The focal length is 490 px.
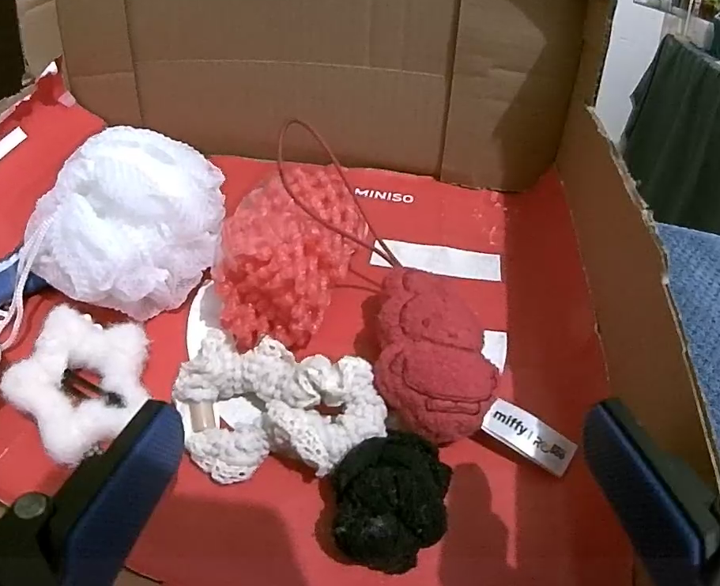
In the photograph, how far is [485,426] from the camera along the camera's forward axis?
156mm

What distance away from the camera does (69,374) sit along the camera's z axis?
0.162 m

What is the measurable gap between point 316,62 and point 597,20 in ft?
0.517

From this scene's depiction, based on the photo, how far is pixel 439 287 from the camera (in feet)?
0.594

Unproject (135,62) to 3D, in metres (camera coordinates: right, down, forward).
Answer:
(-0.154, -0.152, 0.275)

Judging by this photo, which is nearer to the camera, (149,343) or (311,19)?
(149,343)

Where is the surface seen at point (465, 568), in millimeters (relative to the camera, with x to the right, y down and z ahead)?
(31, 85, 129)

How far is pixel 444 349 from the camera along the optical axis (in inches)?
6.24

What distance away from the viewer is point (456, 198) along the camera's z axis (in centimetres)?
27.9

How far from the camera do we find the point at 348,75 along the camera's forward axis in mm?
259

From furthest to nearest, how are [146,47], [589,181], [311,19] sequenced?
[146,47] > [311,19] > [589,181]

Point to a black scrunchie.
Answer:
[389,508]

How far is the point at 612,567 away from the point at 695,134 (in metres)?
0.928

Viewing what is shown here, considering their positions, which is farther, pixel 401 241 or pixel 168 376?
pixel 401 241

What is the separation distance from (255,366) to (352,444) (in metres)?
0.044

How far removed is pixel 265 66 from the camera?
26.4cm

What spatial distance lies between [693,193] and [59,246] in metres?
0.973

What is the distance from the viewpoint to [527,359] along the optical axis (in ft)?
0.620
